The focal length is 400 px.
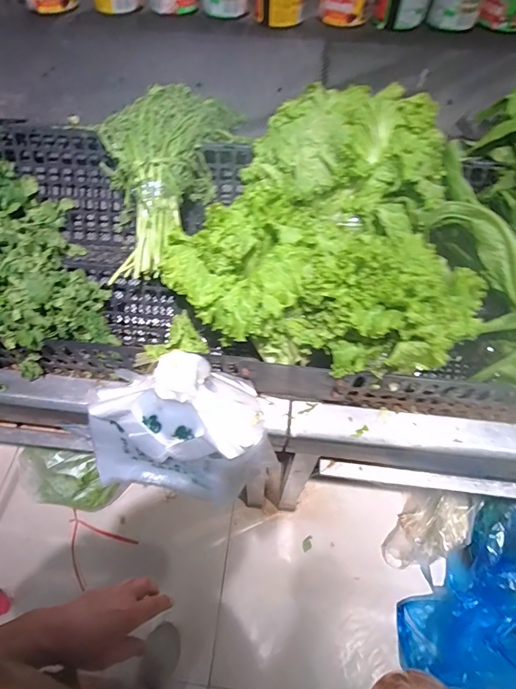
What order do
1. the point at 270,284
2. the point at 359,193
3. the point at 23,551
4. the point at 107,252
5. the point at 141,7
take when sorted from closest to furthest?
the point at 270,284, the point at 359,193, the point at 107,252, the point at 141,7, the point at 23,551

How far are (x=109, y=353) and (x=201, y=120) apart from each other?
41.1cm

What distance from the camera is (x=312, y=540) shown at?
1.351 m

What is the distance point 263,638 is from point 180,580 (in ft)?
1.008

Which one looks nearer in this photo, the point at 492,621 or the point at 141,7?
the point at 141,7

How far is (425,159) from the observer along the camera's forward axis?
0.516 m

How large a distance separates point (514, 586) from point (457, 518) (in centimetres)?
22.0

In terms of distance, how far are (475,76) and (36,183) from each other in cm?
83.7

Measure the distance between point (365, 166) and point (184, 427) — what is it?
1.517 feet

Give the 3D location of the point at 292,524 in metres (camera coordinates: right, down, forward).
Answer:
(0.118, 0.628, 1.376)

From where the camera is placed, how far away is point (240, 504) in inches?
54.35

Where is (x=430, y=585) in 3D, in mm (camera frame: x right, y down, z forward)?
(550, 766, 1257)

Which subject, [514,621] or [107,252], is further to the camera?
[514,621]

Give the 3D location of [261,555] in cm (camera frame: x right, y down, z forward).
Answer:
(1.0, 70.9, 132.7)

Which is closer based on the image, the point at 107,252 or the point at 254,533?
the point at 107,252

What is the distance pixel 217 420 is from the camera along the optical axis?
618 millimetres

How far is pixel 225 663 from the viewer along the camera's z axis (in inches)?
46.06

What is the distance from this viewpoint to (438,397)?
0.609m

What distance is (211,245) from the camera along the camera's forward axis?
0.489m

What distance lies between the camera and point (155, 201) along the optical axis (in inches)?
23.49

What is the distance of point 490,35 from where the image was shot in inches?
30.65

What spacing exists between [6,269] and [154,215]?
0.224 m

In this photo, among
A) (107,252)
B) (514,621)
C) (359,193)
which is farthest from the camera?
(514,621)
